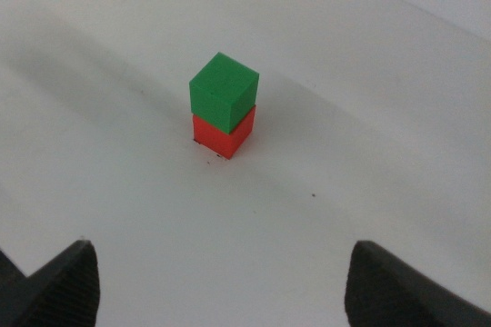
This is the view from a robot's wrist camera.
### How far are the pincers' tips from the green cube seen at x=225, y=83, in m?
0.302 metres

